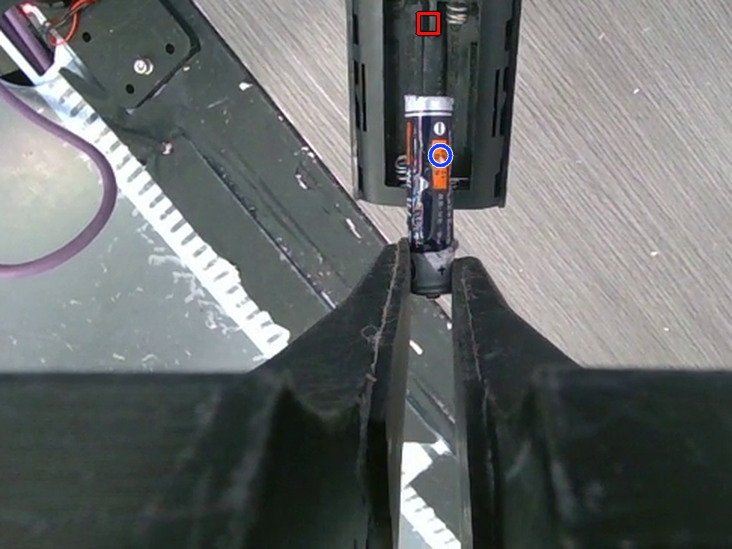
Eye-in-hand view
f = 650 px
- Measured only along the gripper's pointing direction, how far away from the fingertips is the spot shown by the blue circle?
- The spot shown by the blue circle is 1.1 cm ahead.
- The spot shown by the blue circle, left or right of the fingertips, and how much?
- Something like 0.2 cm to the right.
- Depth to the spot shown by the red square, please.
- 14.6 cm, roughly.
